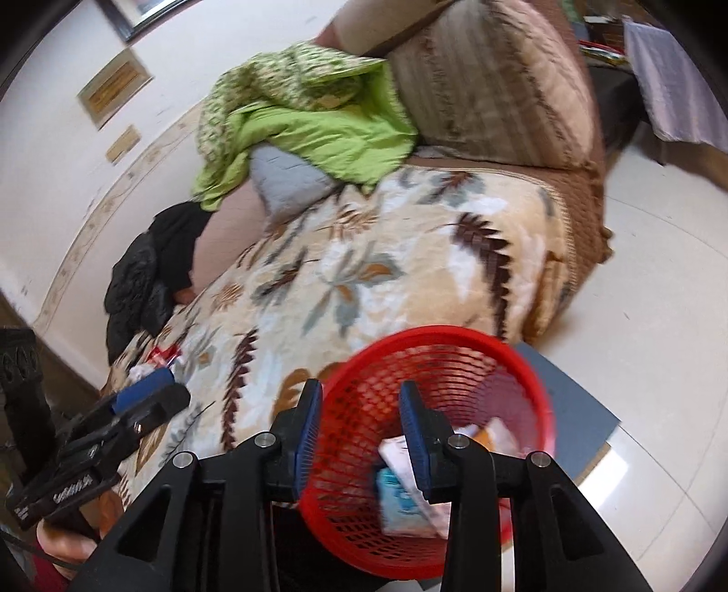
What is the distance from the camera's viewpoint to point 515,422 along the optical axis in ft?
0.612

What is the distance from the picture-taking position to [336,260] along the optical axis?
434 mm

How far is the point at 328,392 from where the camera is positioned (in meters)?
0.257

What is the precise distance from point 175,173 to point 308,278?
3.124 feet

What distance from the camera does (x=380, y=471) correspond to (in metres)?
0.254

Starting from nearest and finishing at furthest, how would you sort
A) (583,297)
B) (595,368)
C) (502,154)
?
(502,154)
(595,368)
(583,297)

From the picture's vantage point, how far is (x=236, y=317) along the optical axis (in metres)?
0.508

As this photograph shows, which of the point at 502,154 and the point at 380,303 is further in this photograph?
the point at 502,154

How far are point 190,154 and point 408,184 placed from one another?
0.949m

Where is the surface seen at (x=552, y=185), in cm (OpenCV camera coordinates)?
(28.0, -18.6, 30.0)

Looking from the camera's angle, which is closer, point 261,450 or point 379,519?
point 261,450

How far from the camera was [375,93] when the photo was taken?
588mm

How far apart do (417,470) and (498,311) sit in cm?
28.2

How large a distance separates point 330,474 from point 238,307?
40.7 centimetres

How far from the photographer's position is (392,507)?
21.4cm

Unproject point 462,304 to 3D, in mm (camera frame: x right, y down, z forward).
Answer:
(114, -11, 291)

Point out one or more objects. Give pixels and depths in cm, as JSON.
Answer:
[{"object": "red basket", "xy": [355, 440], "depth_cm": 26.2}]

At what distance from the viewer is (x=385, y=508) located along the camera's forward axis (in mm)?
217
